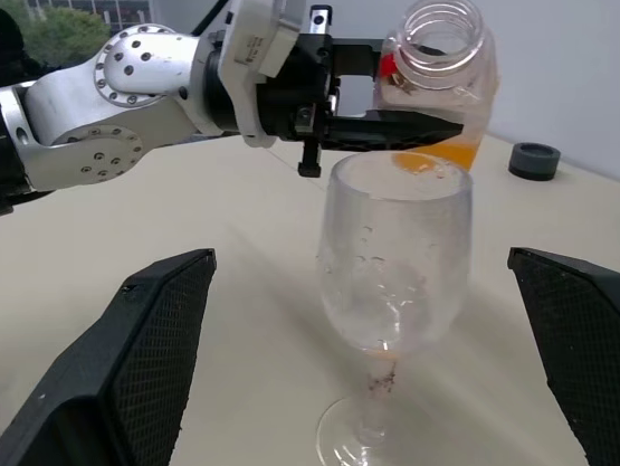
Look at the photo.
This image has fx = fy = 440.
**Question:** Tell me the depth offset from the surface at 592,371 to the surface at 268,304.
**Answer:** ~12.3 inches

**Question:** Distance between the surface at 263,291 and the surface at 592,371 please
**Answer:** ~13.5 inches

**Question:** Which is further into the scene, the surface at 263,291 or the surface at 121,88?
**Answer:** The surface at 263,291

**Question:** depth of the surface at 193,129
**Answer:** ~10.8 inches

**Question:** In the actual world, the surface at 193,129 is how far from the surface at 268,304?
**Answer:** ~6.8 inches

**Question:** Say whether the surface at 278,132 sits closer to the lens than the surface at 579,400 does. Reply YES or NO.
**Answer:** NO

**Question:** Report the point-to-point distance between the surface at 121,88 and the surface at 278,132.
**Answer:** ~3.7 inches

